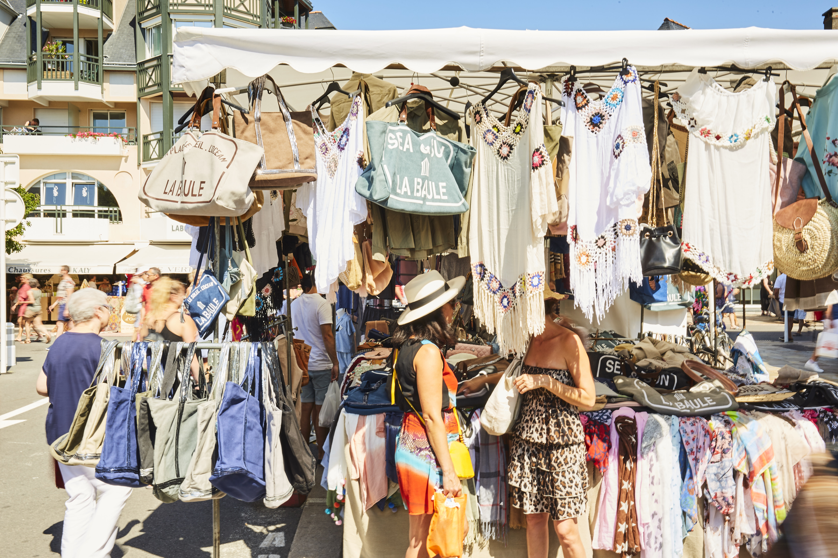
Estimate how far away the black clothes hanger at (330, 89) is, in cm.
359.2
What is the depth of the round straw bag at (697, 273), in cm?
366.2
